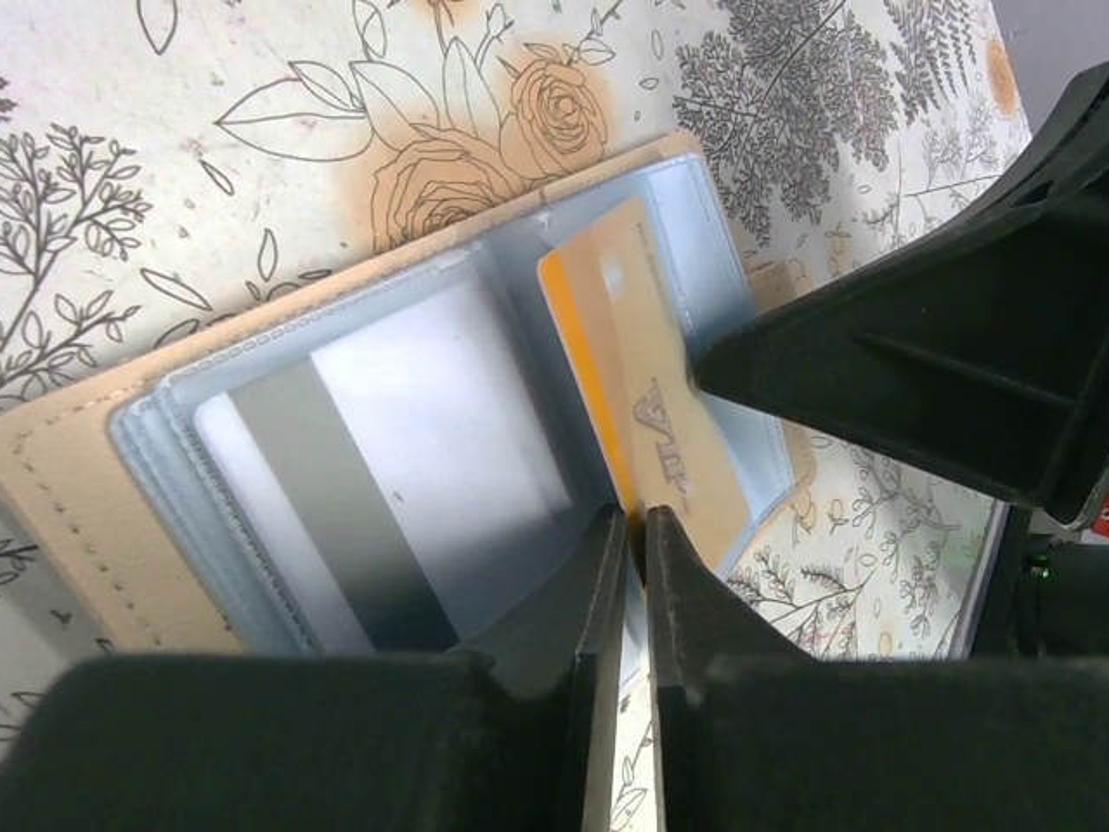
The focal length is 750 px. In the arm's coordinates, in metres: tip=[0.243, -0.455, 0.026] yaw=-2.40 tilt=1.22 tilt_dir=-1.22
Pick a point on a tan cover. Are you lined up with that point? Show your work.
Tan cover: at (58, 503)
Spot straight below the gripper: (581, 519)
Gap right in the image ~ -0.091 m
Gap up in the image ~ -0.002 m
Image right, in the arm's axes = (cos(yaw), sin(yaw)) = (cos(-2.40), sin(-2.40)) = (-0.737, -0.675)
Image up, in the arm's axes = (-sin(yaw), cos(yaw)) = (0.675, -0.737)
Move = gap right * image right + gap up * image up = -0.091 * (-0.737, -0.675) + (-0.002) * (0.675, -0.737) = (0.066, 0.063) m
Goal = tip + move = (0.243, -0.455) + (0.066, 0.063) = (0.309, -0.392) m
Length of the move = sqrt(0.066**2 + 0.063**2) = 0.091 m
Lined up (within 0.02 m)? 0.091 >= 0.02, so no
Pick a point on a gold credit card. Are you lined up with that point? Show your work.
Gold credit card: at (659, 408)
Spot straight below the gripper: (581, 519)
Gap right in the image ~ 0.010 m
Gap up in the image ~ 0.024 m
Image right, in the arm's axes = (cos(yaw), sin(yaw)) = (cos(-2.40), sin(-2.40)) = (-0.737, -0.675)
Image up, in the arm's axes = (-sin(yaw), cos(yaw)) = (0.675, -0.737)
Move = gap right * image right + gap up * image up = 0.010 * (-0.737, -0.675) + 0.024 * (0.675, -0.737) = (0.009, -0.024) m
Goal = tip + move = (0.243, -0.455) + (0.009, -0.024) = (0.252, -0.479) m
Length of the move = sqrt(0.009**2 + (-0.024)**2) = 0.026 m
Lined up (within 0.02 m)? 0.026 >= 0.02, so no
